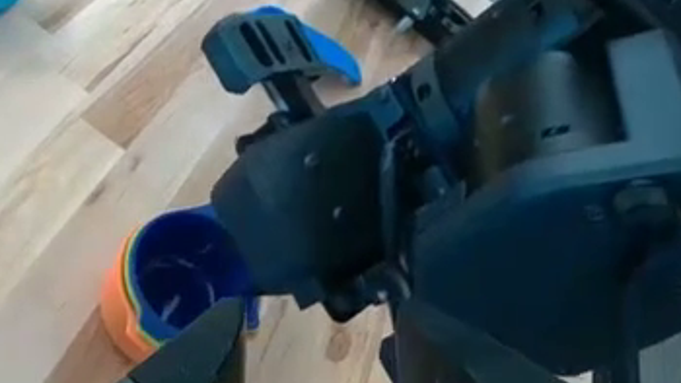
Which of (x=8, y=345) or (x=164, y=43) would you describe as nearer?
(x=8, y=345)

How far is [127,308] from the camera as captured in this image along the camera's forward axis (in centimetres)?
31.5

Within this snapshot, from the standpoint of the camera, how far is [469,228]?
0.15 metres

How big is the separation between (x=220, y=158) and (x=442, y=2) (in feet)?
1.22

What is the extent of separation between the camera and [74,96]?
41.6 cm

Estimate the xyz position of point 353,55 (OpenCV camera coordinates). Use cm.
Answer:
(1.1, -13.4, 63.3)

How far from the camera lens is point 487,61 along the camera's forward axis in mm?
202

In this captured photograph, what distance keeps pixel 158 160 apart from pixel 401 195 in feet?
0.85

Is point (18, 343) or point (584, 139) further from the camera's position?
point (18, 343)

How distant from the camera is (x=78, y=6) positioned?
45.7 centimetres

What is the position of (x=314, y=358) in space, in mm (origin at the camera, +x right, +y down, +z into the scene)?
(-19, 115, 428)

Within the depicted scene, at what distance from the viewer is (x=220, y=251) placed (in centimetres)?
36.5

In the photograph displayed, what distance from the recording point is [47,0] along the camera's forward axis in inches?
17.39

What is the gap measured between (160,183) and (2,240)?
113 millimetres

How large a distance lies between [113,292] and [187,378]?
285mm

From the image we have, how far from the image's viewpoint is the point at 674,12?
0.553ft

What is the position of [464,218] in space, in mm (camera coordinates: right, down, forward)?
(28, 6, 149)

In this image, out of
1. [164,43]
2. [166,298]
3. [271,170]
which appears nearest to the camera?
[271,170]

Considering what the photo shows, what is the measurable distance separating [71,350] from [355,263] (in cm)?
20.9

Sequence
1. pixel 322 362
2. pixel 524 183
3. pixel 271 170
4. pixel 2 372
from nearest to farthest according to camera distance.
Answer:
pixel 524 183 < pixel 271 170 < pixel 2 372 < pixel 322 362

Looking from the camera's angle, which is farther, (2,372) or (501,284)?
(2,372)

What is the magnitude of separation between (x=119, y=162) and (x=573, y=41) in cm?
31.7

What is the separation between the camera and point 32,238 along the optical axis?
13.79 inches
